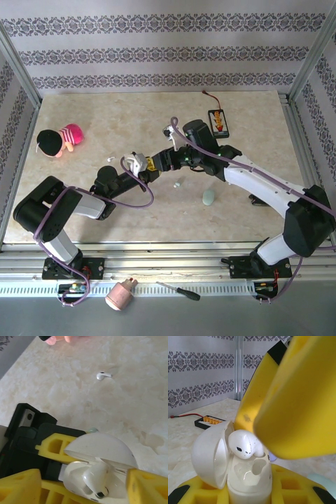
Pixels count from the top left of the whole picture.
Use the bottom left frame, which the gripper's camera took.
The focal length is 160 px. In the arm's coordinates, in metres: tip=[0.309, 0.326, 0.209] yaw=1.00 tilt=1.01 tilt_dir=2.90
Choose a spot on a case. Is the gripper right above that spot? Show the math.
Case: pixel (116, 497)
Going straight down, the gripper lands at: (90, 478)
Offset right in the image ≈ 0.014 m
Offset up in the image ≈ -0.011 m
Image right, in the arm's axes = (cos(yaw), sin(yaw)) = (cos(1.00), sin(1.00)) = (0.540, 0.841)
Image up, in the arm's axes = (-sin(yaw), cos(yaw)) = (-0.841, 0.540)
Move = offset right × image right + offset up × image up = 0.014 × (0.540, 0.841) + (-0.011) × (-0.841, 0.540) = (0.017, 0.006) m
Goal = tip + move = (0.309, 0.326) + (0.017, 0.006) = (0.326, 0.332) m
Distance to move = √(0.017² + 0.006²) = 0.018 m
Lined up (within 0.02 m)? 0.018 < 0.02, so yes
